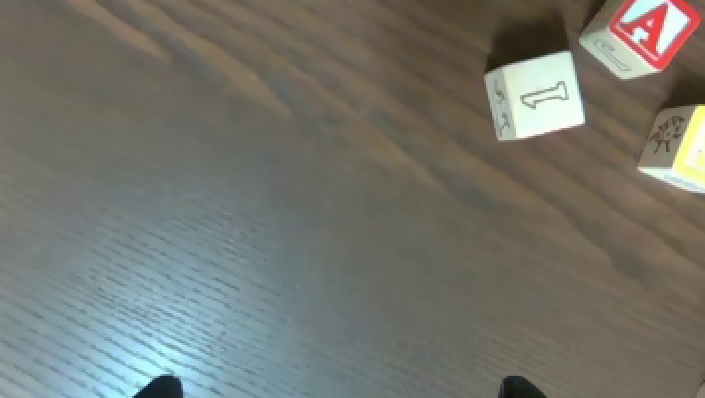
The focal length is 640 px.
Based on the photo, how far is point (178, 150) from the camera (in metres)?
0.281

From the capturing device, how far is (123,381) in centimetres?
28.7

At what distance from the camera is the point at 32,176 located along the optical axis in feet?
0.912

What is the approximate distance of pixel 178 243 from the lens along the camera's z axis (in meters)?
0.284

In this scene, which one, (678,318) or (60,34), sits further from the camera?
(678,318)

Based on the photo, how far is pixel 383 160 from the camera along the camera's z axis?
28.7cm

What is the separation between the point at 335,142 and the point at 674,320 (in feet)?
0.580

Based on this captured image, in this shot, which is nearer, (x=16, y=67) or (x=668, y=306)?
(x=16, y=67)

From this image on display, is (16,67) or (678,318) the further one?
(678,318)

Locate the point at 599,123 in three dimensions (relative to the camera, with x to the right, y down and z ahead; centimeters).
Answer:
(11.1, -3.4, 29.2)

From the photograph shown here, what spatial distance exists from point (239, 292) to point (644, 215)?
0.188 m

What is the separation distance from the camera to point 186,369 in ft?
0.945

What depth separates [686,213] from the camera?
0.297 meters

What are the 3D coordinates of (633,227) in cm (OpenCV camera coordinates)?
(12.8, 1.3, 29.6)

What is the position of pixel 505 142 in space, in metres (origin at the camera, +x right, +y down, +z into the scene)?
(0.068, -0.025, 0.290)

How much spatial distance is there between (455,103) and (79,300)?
0.190 m

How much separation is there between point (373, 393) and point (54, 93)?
19.6 centimetres

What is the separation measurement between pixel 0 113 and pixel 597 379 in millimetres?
295

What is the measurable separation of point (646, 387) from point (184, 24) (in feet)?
0.880

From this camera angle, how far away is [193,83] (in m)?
0.280

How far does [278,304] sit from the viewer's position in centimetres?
28.9
